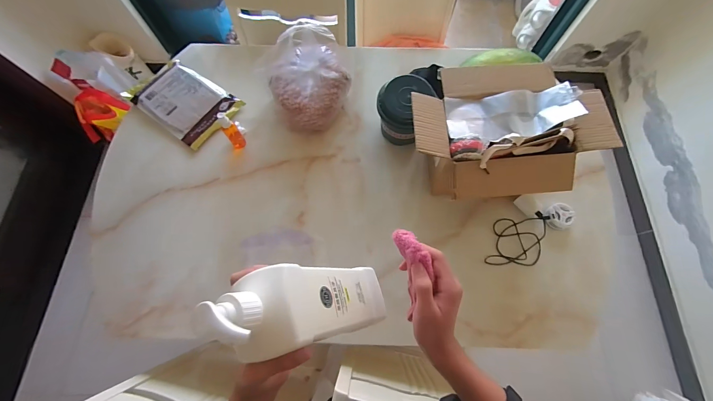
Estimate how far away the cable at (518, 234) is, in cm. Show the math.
Opposite edges: (484, 262), (550, 216)
Physical size ≈ 19.3 cm
Apparent size = √((550 − 484)² + (262 − 216)²) = 80 px
Focal length ≈ 300 px
Distance from the camera = focal length × physical size ÷ apparent size = 300 × 19.3 ÷ 80 = 72.4 cm
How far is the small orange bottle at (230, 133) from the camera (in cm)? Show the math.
Opposite edges: (220, 112), (243, 147)
Physical size ≈ 10.6 cm
Apparent size = √((243 − 220)² + (147 − 112)²) = 42 px
Distance from the camera = focal length × physical size ÷ apparent size = 300 × 10.6 ÷ 42 = 75.7 cm
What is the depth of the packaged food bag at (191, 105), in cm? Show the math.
Opposite edges: (124, 94), (244, 105)
Physical size ≈ 34.5 cm
Apparent size = √((244 − 124)² + (105 − 94)²) = 121 px
Distance from the camera = focal length × physical size ÷ apparent size = 300 × 34.5 ÷ 121 = 85.5 cm
